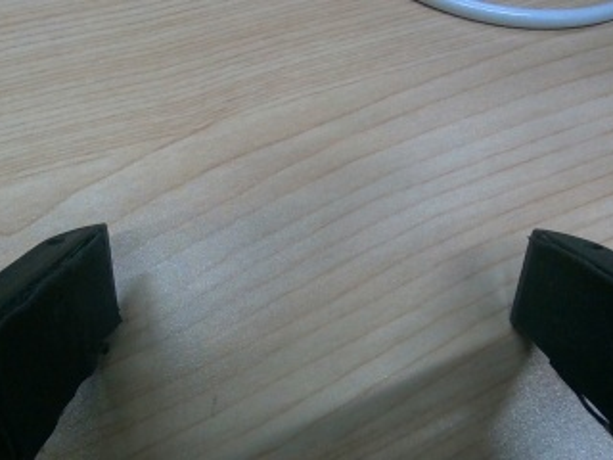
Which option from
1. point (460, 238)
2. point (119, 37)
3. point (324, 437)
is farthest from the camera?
point (119, 37)

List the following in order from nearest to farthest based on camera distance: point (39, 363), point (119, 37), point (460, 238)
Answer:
point (39, 363) → point (460, 238) → point (119, 37)

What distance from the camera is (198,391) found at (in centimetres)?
9.2

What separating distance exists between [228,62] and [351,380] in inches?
3.99

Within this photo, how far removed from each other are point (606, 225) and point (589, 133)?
3.0cm

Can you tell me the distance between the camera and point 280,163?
0.383 ft

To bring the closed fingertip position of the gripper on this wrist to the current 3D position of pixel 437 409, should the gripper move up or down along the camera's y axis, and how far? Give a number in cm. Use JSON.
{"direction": "down", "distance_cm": 3.3}

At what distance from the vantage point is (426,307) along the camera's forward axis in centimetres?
10.4

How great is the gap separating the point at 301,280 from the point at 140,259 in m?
0.04

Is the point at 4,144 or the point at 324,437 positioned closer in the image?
the point at 324,437

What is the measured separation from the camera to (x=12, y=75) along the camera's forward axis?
0.12 m

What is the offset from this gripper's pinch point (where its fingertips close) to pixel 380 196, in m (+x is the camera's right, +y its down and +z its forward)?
(0.019, -0.017, 0.001)

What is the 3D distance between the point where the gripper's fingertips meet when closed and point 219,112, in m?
0.05

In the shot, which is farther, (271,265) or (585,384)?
(271,265)

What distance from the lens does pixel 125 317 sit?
0.10 meters

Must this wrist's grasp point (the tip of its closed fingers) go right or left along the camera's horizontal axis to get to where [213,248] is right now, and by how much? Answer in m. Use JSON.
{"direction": "left", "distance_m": 0.025}

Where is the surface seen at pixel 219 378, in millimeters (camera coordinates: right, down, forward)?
(-20, 34, 94)

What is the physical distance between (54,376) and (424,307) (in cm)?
8.1

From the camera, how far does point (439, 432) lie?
9.4 centimetres

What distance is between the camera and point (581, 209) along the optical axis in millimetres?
117

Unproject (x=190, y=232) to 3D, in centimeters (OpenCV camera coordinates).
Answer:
(-3.0, 0.1, 10.7)

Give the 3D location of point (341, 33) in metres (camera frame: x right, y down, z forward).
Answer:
(0.012, -0.066, 0.140)

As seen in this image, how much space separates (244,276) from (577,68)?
12.5cm

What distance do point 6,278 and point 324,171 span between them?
3.11 inches

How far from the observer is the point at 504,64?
138 mm

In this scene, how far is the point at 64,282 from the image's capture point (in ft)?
0.23
